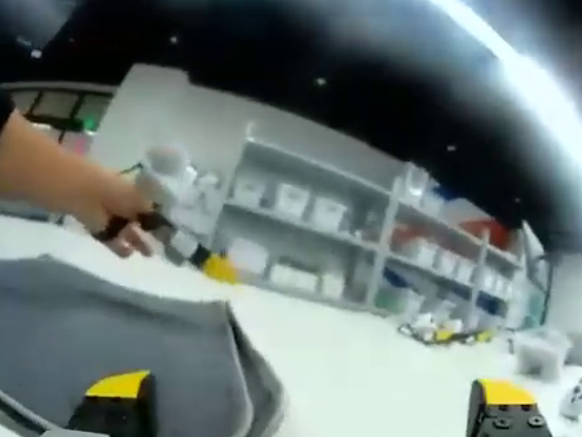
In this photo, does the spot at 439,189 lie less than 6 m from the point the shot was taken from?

Yes

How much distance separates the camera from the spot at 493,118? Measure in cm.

212.9

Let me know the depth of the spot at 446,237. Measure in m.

3.154

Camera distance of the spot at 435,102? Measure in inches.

92.6

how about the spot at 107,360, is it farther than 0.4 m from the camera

No

